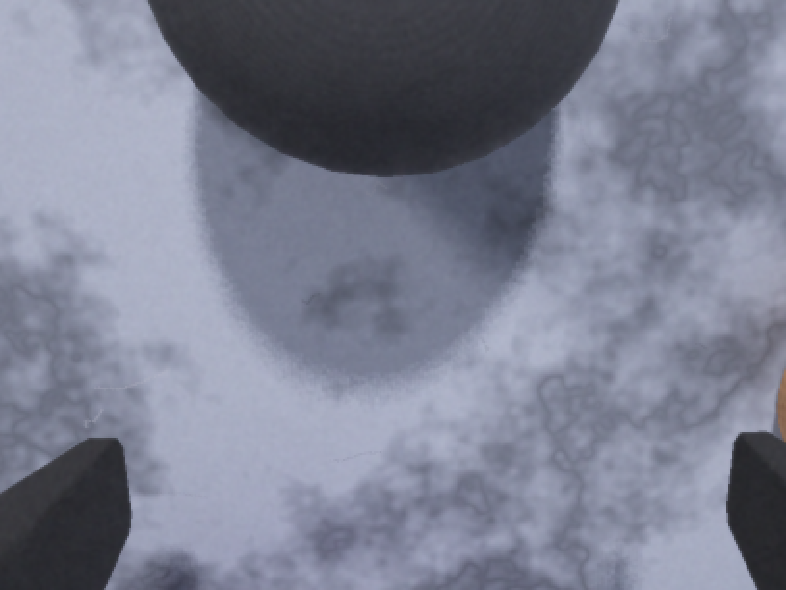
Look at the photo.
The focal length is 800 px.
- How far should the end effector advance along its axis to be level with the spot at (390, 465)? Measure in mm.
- I'd say 51 mm.
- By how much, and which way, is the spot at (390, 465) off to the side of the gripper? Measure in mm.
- It comes to 9 mm left.
